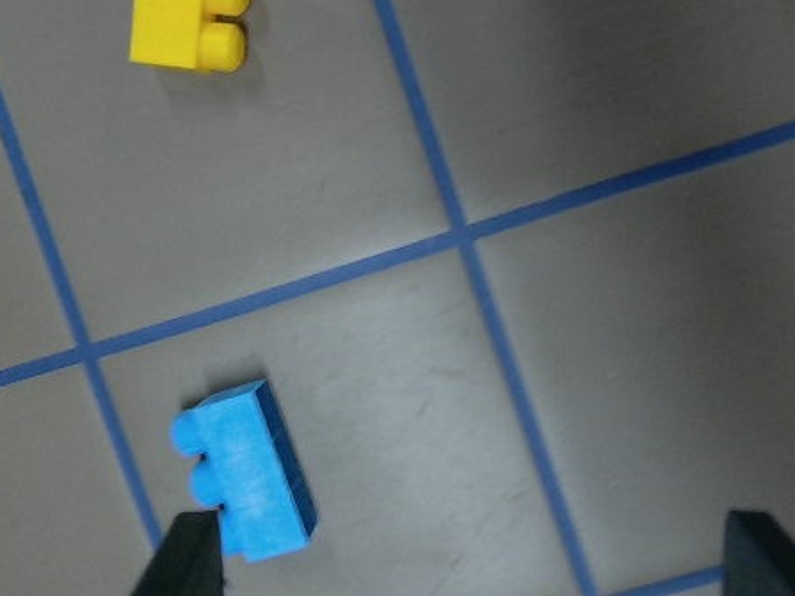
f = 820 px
**Question:** Quick one: depth of the blue block seen at (249, 474)? Tell me briefly.
**Answer:** Around 46.7 centimetres.

**Question:** I'm aiming for the blue block seen at (249, 474): left or right from here? Tell me briefly.
**Answer:** Confirmed: left.

